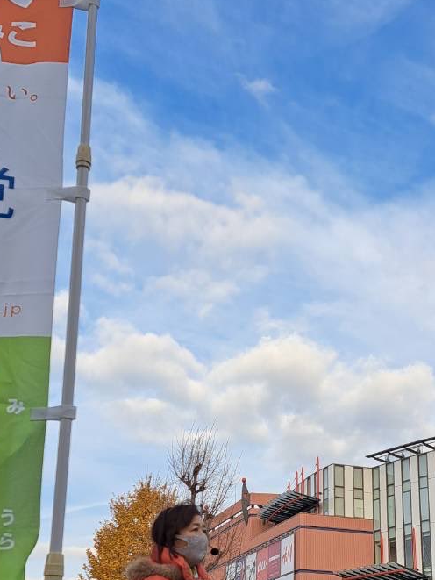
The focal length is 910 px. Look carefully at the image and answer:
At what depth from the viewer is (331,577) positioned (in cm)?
6996

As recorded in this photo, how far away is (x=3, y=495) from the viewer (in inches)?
105

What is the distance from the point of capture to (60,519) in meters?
2.57

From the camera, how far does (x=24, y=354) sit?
9.23 feet

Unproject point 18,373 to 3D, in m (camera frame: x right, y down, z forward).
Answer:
(-0.59, 0.25, 2.78)

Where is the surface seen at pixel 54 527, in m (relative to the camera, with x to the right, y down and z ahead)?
(-0.47, 0.68, 2.59)

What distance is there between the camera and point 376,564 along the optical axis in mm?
64043

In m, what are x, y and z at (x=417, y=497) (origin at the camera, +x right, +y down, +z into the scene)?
(16.00, 16.53, 71.07)

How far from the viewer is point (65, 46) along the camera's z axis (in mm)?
3273

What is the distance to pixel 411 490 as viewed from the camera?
7190 cm

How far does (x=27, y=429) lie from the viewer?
271 centimetres

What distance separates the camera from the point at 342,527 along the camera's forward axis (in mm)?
73215
